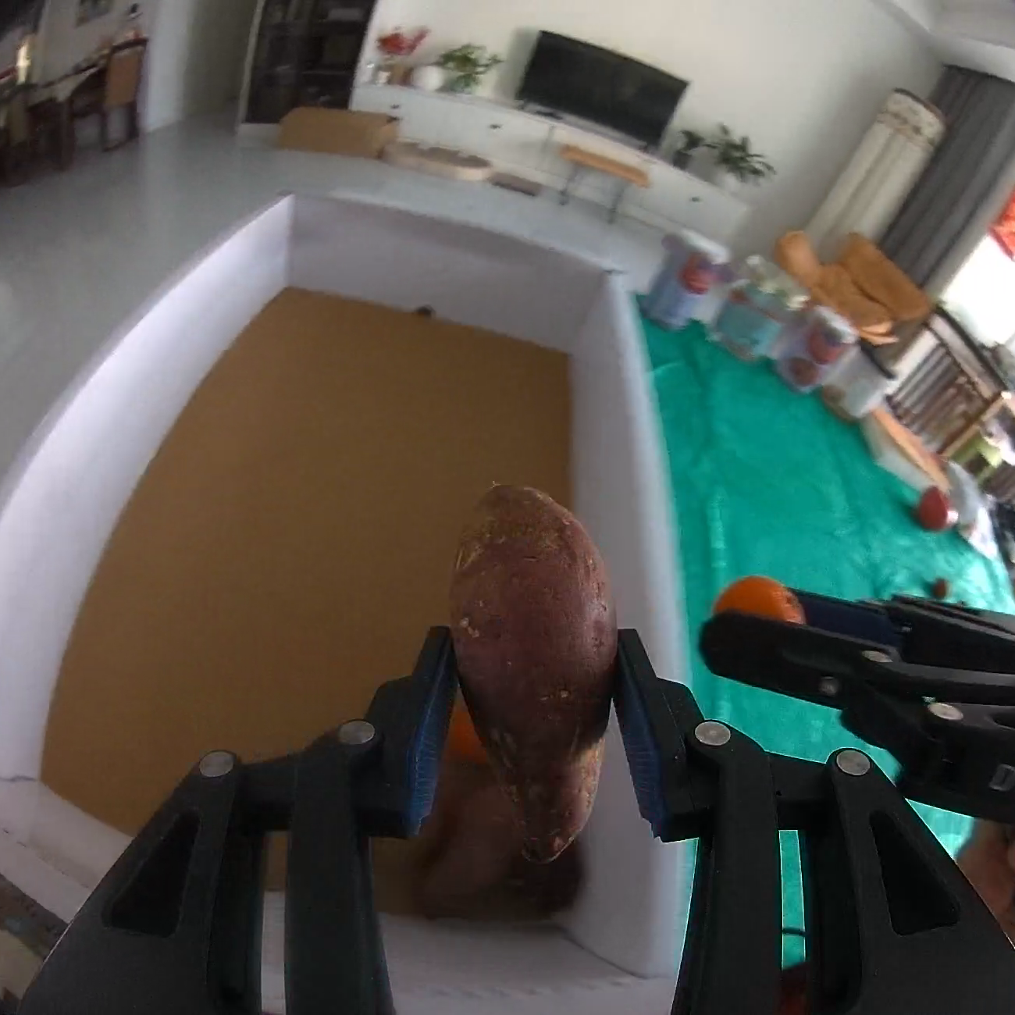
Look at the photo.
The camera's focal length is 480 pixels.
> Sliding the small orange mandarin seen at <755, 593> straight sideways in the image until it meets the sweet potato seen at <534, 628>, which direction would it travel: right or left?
Left.
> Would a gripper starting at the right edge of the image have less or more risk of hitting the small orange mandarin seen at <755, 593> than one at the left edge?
More.
